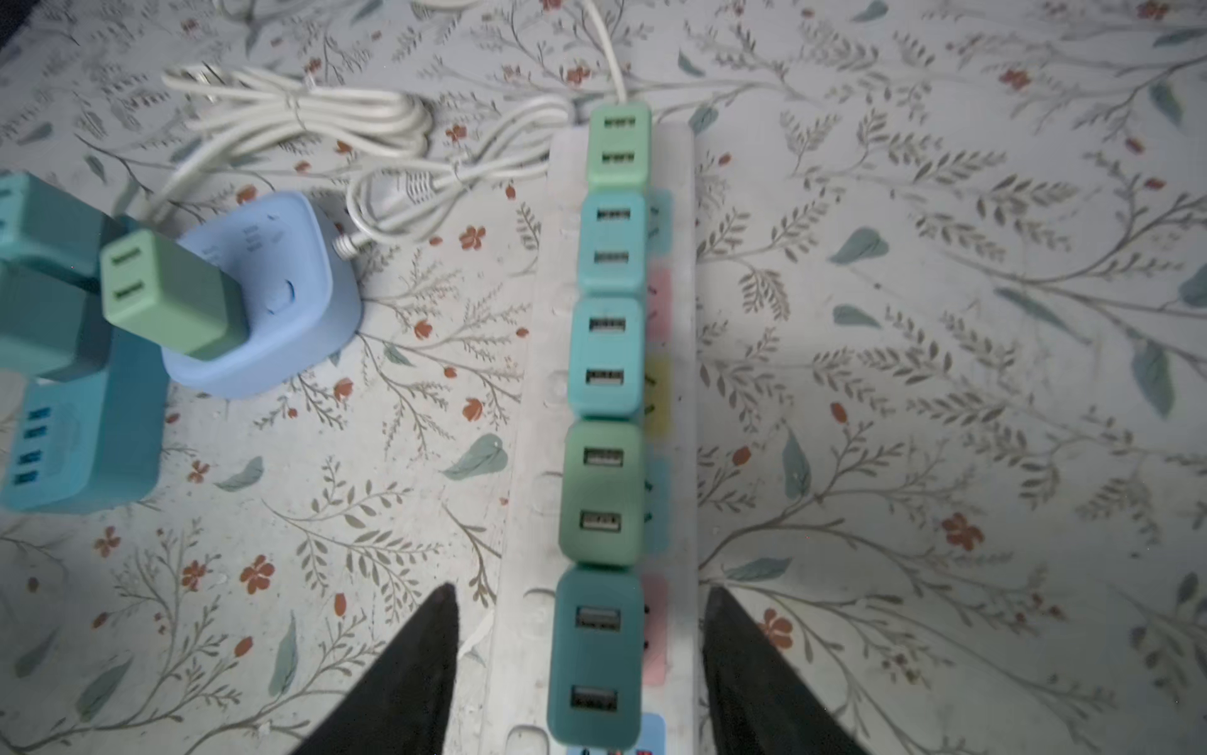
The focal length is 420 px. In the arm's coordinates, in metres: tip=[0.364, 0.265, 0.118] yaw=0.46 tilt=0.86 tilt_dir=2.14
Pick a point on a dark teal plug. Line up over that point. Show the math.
Dark teal plug: pixel (595, 653)
Where the gripper would land: (589, 596)
Error right in the image ≈ 0.001 m
Error up in the image ≈ -0.013 m
Image right, in the arm's axes = (cos(yaw), sin(yaw)) = (cos(0.46), sin(0.46)) = (0.896, 0.444)
Image up, in the arm's axes = (-sin(yaw), cos(yaw)) = (-0.444, 0.896)
Move = error right × image right + error up × image up = 0.001 × (0.896, 0.444) + (-0.013) × (-0.444, 0.896) = (0.007, -0.011) m
New position = tip + move = (0.364, 0.265) + (0.007, -0.011) = (0.371, 0.254) m
Distance to move = √(0.007² + (-0.011)²) = 0.013 m
Lined up already (within 0.02 m)? 0.013 < 0.02, so yes
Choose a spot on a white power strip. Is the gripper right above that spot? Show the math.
White power strip: pixel (522, 653)
Where the gripper would land: (589, 596)
Error right in the image ≈ -0.030 m
Error up in the image ≈ -0.022 m
Image right, in the arm's axes = (cos(yaw), sin(yaw)) = (cos(0.46), sin(0.46)) = (0.896, 0.444)
Image up, in the arm's axes = (-sin(yaw), cos(yaw)) = (-0.444, 0.896)
Move = error right × image right + error up × image up = -0.030 × (0.896, 0.444) + (-0.022) × (-0.444, 0.896) = (-0.017, -0.033) m
New position = tip + move = (0.364, 0.265) + (-0.017, -0.033) = (0.347, 0.232) m
Distance to move = √((-0.017)² + (-0.033)²) = 0.037 m
Lined up (within 0.02 m)? 0.037 ≥ 0.02, so no
